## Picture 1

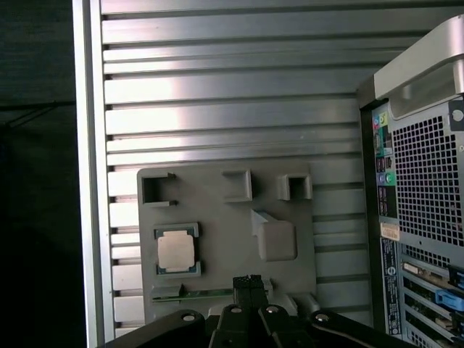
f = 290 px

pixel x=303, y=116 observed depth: 0.375 metres
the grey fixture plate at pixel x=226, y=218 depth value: 0.363 metres
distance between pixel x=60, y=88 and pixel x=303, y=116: 1.215 metres
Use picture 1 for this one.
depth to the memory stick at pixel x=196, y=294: 0.349 metres
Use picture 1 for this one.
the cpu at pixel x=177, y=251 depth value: 0.346 metres
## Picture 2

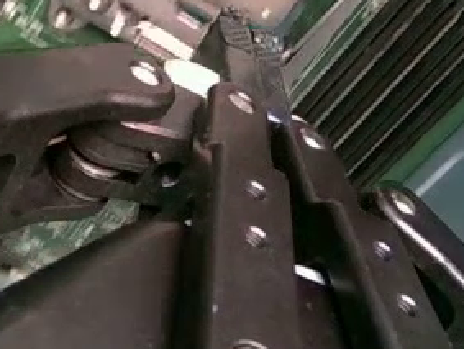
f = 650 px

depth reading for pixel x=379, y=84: 0.194 metres
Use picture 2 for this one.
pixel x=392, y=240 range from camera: 0.104 metres
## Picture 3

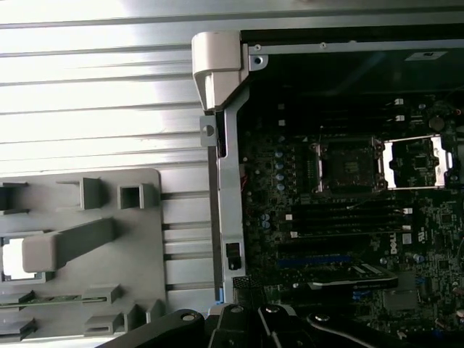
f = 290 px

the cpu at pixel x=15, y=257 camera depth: 0.351 metres
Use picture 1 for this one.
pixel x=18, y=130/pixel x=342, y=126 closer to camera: Pixel x=342, y=126
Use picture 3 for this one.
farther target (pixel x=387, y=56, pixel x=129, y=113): Pixel x=129, y=113
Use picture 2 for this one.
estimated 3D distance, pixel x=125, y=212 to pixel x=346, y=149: 0.076 metres
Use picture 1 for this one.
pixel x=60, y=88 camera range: 1.218 metres
